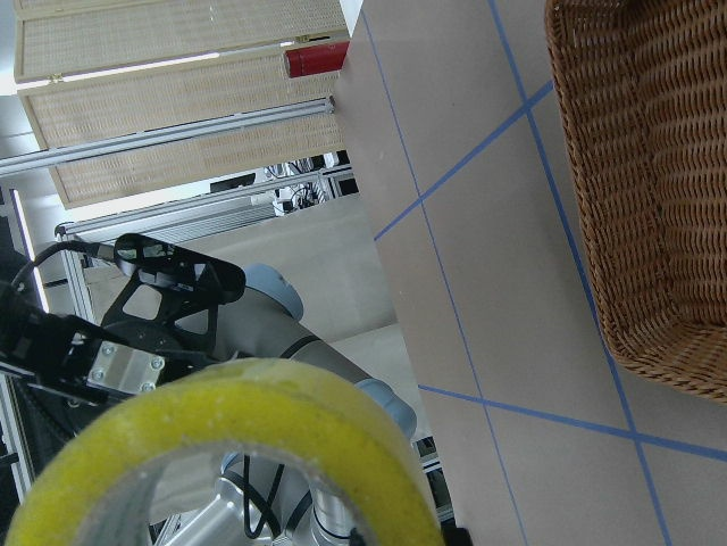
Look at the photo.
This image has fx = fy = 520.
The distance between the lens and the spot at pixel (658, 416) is 54.8 centimetres.
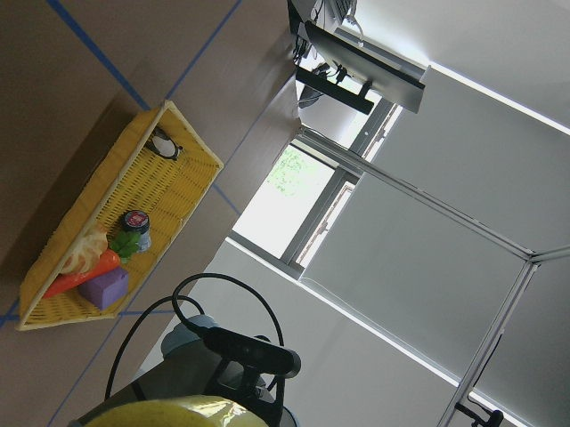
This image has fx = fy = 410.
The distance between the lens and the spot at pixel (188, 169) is 86.3 centimetres.
